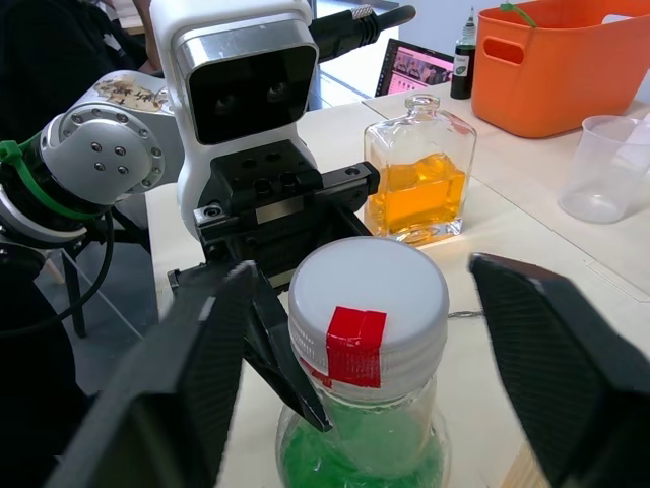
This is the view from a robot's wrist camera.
Tell me how far it is between the point at column 261, row 345 and the point at column 329, row 323. Report lengths in millimeters. 58 mm
Which object, the point at column 261, row 345 or the point at column 582, row 356, has more distance to the camera? The point at column 261, row 345
More than 200 mm between the camera and the point at column 338, row 453? Return a boolean. False
Is it more than 130 mm from the camera to the point at column 564, row 356? Return a boolean. False
In this picture, how far from the camera is the point at column 92, row 161 in millimeters? 212 mm
Which is closer: the point at column 329, row 323, the point at column 337, row 231? The point at column 329, row 323
